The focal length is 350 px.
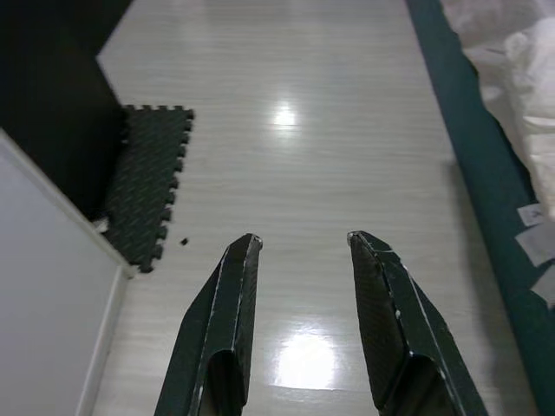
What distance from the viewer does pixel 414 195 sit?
3.189ft

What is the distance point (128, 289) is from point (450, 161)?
0.95 m

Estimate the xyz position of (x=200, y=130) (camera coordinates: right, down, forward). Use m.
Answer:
(-0.251, -0.246, 1.111)

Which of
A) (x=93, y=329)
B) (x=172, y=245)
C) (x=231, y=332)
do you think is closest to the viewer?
(x=231, y=332)

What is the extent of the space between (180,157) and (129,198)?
0.19 metres

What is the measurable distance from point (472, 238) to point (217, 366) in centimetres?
97.9

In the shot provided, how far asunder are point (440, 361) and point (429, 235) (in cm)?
91.6

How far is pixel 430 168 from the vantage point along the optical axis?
3.357 ft

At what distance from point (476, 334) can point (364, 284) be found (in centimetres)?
86.3

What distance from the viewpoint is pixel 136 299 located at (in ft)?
2.81

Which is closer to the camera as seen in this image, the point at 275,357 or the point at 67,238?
the point at 67,238

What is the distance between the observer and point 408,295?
0.08 m

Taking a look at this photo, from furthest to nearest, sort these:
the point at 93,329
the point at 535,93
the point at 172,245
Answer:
the point at 172,245, the point at 93,329, the point at 535,93

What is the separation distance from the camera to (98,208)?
3.137 ft

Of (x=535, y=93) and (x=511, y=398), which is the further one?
(x=511, y=398)

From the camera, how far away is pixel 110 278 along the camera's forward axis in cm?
80.2

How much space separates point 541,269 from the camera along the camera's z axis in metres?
0.64

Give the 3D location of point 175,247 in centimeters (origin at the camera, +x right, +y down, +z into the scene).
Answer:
(-27.1, 9.9, 91.5)

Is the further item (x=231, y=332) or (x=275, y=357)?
(x=275, y=357)

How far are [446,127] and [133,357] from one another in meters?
1.07

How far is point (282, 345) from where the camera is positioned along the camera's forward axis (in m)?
0.79

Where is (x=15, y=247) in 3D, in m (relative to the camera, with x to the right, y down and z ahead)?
(-0.384, 0.055, 0.511)

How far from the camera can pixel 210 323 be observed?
73 mm
